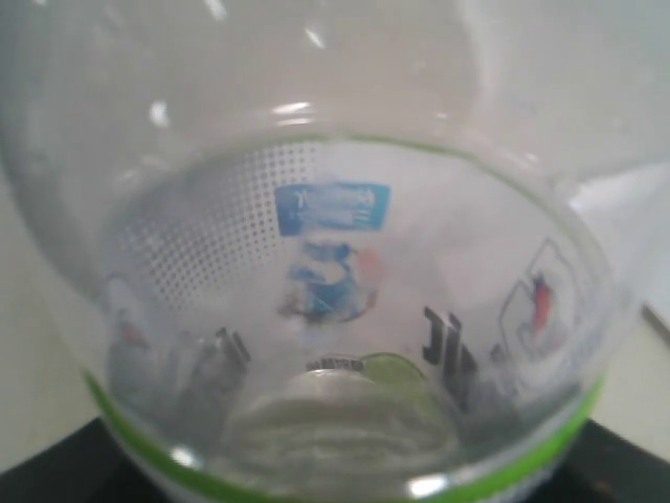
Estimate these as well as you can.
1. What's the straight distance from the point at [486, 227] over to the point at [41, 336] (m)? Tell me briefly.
Estimated: 0.230 m.
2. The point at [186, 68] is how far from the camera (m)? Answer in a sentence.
It's 0.327 m away.
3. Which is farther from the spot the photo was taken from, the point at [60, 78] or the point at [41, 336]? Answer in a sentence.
I think the point at [60, 78].
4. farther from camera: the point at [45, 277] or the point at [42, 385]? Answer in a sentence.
The point at [45, 277] is further away.
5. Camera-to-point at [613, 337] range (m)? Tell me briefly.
About 0.251 m from the camera.
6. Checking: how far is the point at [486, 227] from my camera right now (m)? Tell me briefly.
0.296 m from the camera.
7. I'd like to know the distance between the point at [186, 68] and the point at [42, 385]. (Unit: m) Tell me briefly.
Estimated: 0.203 m.
